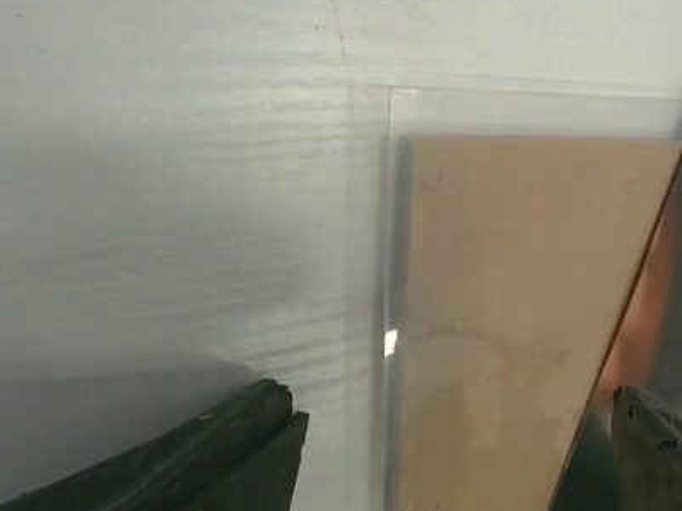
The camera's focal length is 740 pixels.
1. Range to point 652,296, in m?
about 0.228 m
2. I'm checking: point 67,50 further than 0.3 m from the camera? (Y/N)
N
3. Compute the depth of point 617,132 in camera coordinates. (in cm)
about 20.2 cm
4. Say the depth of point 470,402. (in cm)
about 18.6 cm
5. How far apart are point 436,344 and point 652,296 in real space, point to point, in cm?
about 9.5 cm
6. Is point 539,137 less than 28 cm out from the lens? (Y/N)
Y
